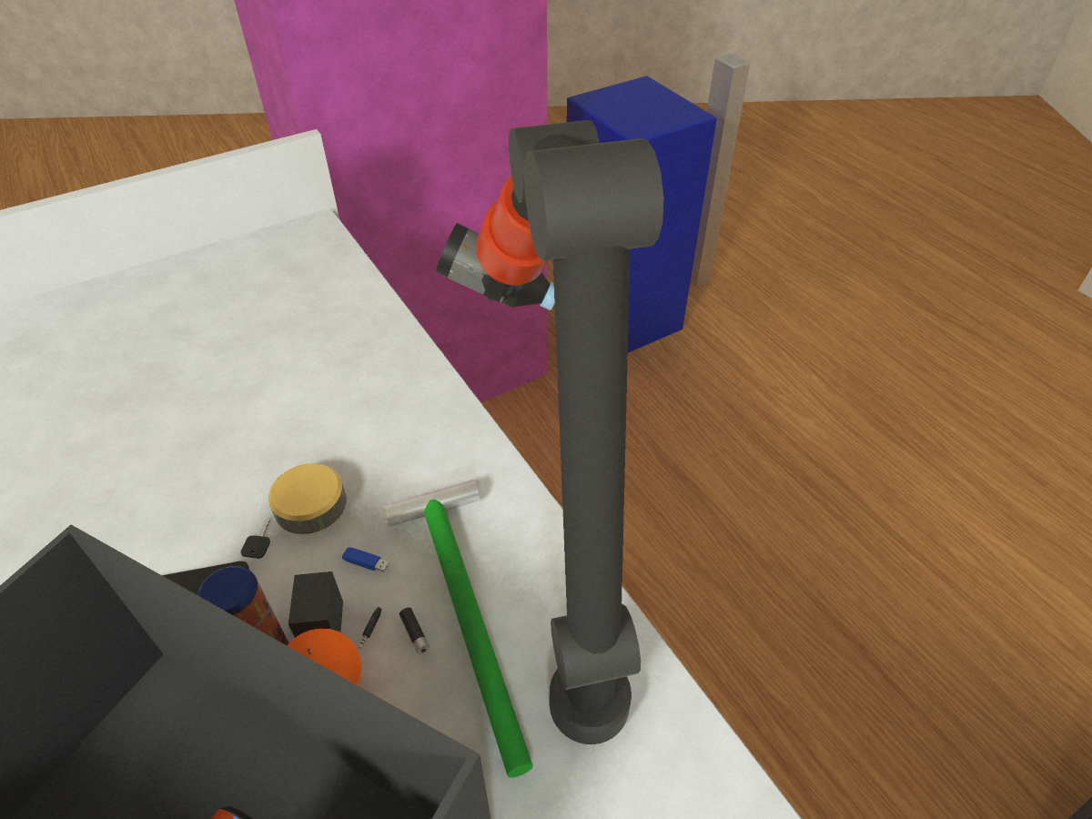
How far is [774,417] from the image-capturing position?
2.303 meters

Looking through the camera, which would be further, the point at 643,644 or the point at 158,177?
the point at 158,177

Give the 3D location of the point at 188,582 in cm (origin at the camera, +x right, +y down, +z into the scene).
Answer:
(-39.2, 19.0, 85.2)

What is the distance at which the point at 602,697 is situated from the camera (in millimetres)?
702

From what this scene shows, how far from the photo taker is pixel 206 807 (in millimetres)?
697

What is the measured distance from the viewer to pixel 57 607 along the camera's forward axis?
2.158ft

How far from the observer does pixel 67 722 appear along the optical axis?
2.339 feet

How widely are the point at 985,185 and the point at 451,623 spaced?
10.765 feet

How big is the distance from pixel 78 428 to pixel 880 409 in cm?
207.9

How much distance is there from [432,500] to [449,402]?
7.33 inches

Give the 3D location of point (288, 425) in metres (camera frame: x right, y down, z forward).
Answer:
(-0.341, 0.021, 1.026)

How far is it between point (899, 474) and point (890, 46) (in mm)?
2441

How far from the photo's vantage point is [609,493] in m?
0.543

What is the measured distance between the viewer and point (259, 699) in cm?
71.4

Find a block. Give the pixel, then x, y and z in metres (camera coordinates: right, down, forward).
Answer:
(315, 603), at (-0.231, 0.194, 0.775)

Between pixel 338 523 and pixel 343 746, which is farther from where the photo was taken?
pixel 338 523

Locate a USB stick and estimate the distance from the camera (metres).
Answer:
(365, 560), 0.870 metres

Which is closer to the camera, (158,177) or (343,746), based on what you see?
(343,746)

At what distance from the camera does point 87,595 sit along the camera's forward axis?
68.3 cm
